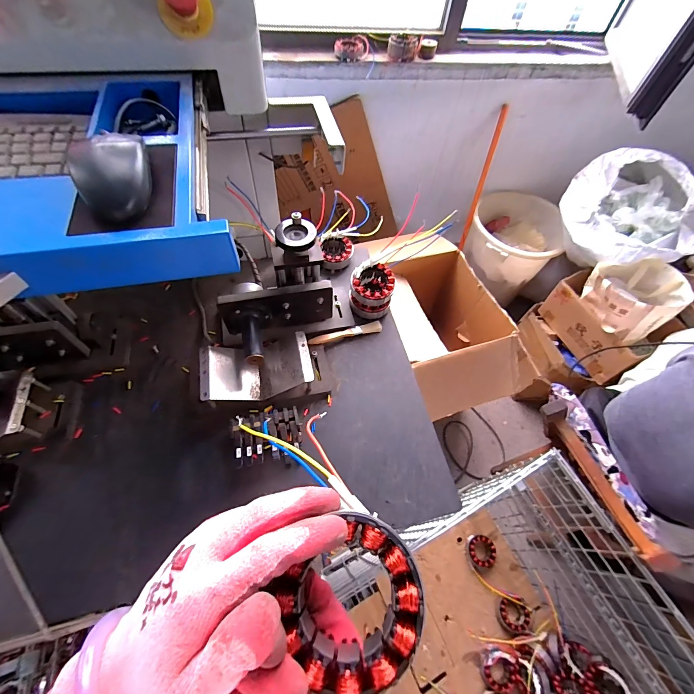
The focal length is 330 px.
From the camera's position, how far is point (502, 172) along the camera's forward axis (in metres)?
1.403

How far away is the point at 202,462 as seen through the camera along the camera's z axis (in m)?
0.539

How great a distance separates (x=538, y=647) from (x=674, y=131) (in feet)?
7.277

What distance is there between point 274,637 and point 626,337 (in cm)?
136.6

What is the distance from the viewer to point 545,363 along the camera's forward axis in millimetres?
1283

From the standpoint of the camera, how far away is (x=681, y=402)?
26.52 inches

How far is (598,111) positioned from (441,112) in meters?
0.577

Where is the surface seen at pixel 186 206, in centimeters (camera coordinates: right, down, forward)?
(-14.2, -12.4, 29.0)

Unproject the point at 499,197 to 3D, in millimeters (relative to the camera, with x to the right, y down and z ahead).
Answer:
(690, -674, 1486)

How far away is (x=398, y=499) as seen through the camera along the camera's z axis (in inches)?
20.28

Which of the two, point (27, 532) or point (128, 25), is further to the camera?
point (27, 532)

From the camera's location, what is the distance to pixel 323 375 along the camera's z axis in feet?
1.990

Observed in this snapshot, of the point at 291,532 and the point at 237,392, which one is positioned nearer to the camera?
the point at 291,532

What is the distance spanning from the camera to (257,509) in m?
0.190

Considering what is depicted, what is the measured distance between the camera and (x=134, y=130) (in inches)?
15.89

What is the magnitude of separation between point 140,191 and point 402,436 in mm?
488

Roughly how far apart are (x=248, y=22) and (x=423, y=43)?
3.013 feet

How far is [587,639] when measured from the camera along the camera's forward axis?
83.6 centimetres

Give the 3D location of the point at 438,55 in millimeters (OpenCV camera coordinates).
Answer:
(297, -943, 1063)

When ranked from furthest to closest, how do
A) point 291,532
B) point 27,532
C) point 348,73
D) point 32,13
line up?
1. point 348,73
2. point 27,532
3. point 32,13
4. point 291,532

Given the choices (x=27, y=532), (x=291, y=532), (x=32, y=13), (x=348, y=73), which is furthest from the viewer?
(x=348, y=73)

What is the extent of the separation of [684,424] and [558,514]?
13.01 inches

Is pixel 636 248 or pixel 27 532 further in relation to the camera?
pixel 636 248
